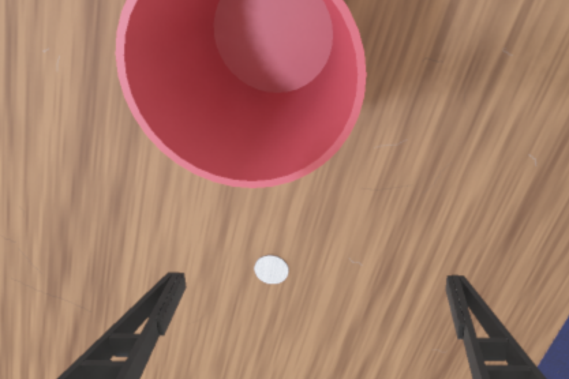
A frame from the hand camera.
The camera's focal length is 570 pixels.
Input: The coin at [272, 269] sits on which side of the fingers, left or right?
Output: With respect to the fingers, the coin at [272, 269] is located on the left.
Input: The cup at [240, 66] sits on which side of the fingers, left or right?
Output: With respect to the fingers, the cup at [240, 66] is located on the left.
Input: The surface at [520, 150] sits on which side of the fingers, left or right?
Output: With respect to the fingers, the surface at [520, 150] is located on the right.
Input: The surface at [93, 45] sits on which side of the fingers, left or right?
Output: With respect to the fingers, the surface at [93, 45] is located on the left.
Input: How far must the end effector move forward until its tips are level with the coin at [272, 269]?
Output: The remaining forward travel before the fingers are even with the coin at [272, 269] is 148 mm.
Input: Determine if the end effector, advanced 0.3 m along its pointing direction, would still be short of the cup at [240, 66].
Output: no
